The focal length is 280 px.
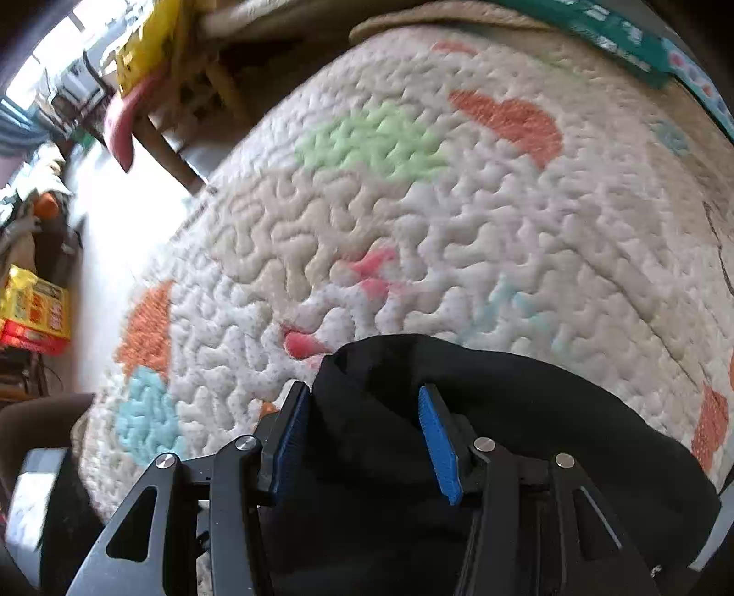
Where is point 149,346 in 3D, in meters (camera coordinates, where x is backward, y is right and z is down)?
(-0.165, -0.159, 0.024)

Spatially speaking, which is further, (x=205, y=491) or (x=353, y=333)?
(x=353, y=333)

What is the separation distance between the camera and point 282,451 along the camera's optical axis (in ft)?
0.24

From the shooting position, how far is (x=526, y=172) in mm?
142

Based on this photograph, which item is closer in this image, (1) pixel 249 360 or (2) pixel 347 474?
(2) pixel 347 474

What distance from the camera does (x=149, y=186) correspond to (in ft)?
2.30

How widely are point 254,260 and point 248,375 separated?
0.219 feet

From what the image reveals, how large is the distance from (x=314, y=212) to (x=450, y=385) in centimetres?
12.1

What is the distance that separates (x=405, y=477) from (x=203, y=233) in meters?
0.20

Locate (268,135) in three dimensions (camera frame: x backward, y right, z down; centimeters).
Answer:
(-18.8, -7.8, -14.8)

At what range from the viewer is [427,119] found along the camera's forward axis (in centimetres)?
16.0

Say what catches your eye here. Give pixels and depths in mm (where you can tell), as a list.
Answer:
- puffy quilted cover (413,229): 147 mm
- green box (610,32)
- wooden chair (164,151): 508 mm

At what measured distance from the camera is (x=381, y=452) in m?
0.11

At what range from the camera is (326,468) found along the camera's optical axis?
0.11m

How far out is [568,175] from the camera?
0.14 m

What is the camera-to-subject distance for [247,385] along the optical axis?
145 mm

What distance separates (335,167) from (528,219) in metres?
0.12
